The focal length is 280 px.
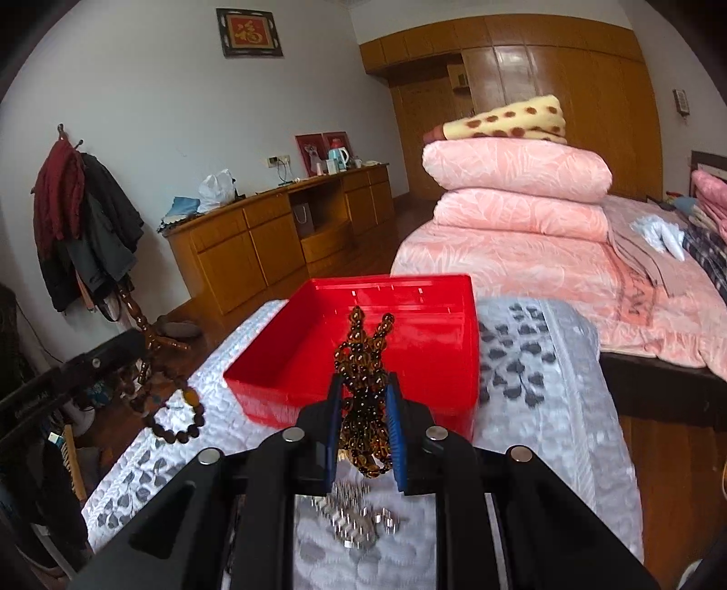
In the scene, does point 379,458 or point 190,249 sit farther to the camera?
point 190,249

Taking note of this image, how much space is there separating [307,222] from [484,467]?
2.107 metres

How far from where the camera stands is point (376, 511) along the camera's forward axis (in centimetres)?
17.9

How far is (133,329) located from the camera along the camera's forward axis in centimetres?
12.9

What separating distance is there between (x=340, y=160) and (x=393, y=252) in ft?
3.188

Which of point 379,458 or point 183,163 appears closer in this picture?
point 379,458

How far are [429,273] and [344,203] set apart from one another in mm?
1708

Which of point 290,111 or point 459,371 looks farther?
point 290,111

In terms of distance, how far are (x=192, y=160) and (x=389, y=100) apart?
3100mm

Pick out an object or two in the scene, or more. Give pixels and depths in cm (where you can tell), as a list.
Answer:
- red box (409, 317): 40.4 cm
- amber bead strand (364, 358)
- quilt (536, 385): 24.8 cm
- brown bead bracelet (177, 408)

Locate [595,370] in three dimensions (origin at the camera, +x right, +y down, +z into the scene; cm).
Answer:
(27.0, 7.1, 23.6)

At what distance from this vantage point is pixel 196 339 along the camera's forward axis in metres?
1.499

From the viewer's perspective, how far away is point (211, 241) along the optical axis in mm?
1393

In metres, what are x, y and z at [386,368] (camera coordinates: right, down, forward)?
(0.028, 0.070, 0.327)

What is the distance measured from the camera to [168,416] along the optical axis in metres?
0.299

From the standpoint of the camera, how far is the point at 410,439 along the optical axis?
0.079 m

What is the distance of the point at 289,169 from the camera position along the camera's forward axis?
223.9cm

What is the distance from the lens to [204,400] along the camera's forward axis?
323mm
